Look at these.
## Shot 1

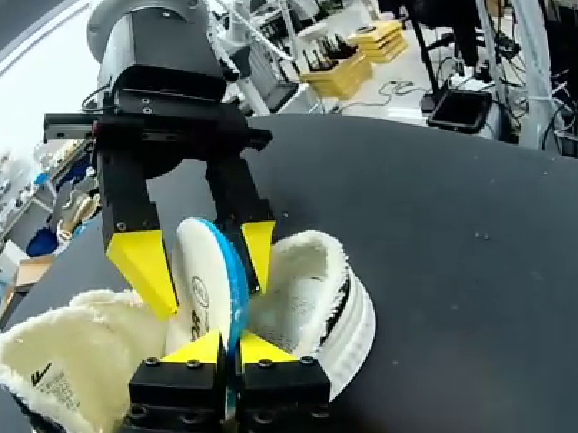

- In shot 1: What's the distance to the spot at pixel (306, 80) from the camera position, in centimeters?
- 213cm
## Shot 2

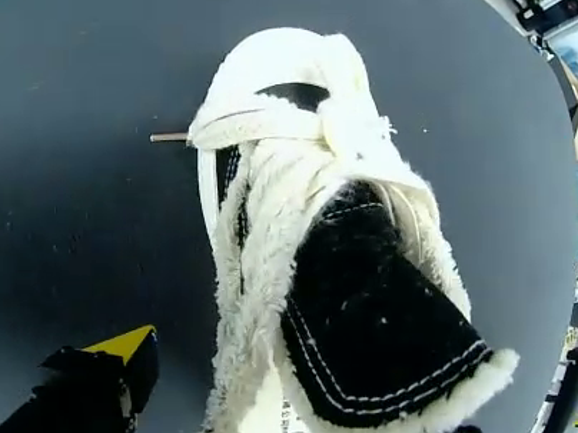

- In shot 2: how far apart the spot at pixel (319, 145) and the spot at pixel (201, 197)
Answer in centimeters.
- 9cm
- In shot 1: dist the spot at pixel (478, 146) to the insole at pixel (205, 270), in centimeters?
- 22cm
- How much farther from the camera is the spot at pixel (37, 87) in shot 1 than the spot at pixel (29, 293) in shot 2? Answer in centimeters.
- 281cm
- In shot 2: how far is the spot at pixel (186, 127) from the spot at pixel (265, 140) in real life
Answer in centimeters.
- 9cm
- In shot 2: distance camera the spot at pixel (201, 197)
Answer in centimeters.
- 15cm
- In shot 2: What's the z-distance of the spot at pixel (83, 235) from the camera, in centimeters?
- 13cm
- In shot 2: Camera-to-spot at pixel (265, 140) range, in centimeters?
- 9cm
